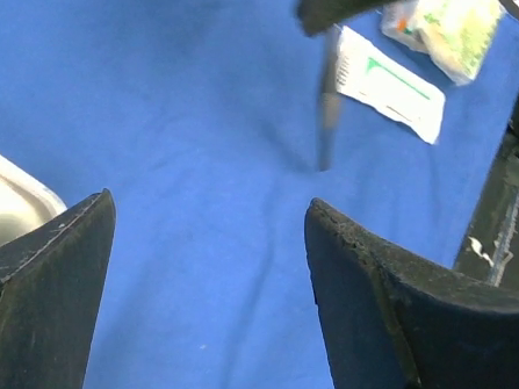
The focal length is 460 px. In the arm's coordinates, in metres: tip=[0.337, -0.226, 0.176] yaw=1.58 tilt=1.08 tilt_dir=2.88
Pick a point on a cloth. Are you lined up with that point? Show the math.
Cloth: at (95, 20)
Going straight down, the gripper lands at: (102, 212)
Gap right in the picture ≈ -0.010 m
Gap up in the picture ≈ 0.124 m
Picture right, in the arm's axes = (cos(yaw), sin(yaw)) = (cos(1.58), sin(1.58)) = (-0.009, 1.000)
Picture up, in the arm's axes = (-sin(yaw), cos(yaw)) = (-1.000, -0.009)
Move = gap right * picture right + gap up * picture up = -0.010 * (-0.009, 1.000) + 0.124 * (-1.000, -0.009) = (-0.124, -0.011) m
Target = tip + move = (0.337, -0.226) + (-0.124, -0.011) = (0.213, -0.237) m
Distance to move = sqrt((-0.124)^2 + (-0.011)^2) = 0.124 m
Lined up (within 0.02 m)? 0.124 >= 0.02, so no
